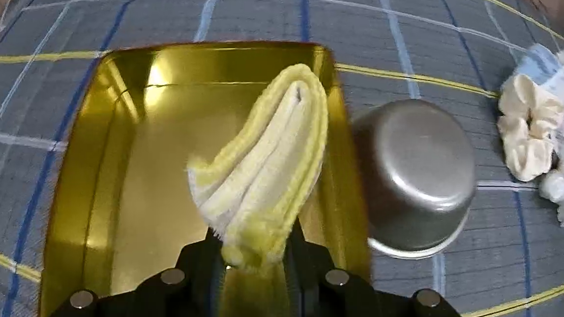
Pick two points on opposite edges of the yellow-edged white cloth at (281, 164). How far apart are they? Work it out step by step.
Physical size ≈ 5.3 cm
Endpoints: (213, 230), (327, 121)
Apparent size = √((327 - 213)² + (230 - 121)²) = 158 px
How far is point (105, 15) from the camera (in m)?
0.308
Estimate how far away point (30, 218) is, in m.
0.185
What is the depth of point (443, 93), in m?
0.251
